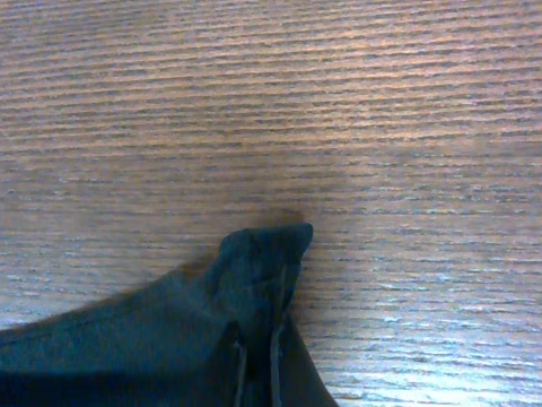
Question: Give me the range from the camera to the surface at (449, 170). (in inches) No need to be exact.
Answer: 4

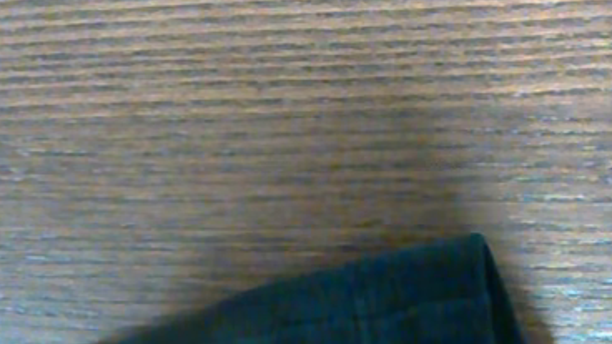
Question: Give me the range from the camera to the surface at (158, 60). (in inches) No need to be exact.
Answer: 4

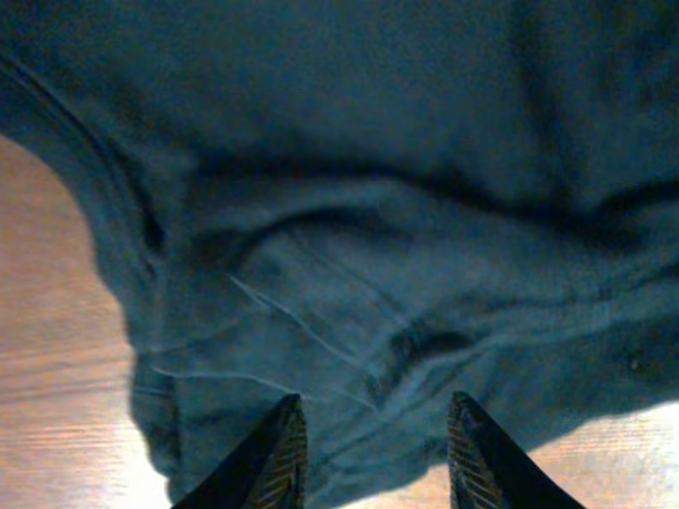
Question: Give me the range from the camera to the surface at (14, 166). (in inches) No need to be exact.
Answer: 7

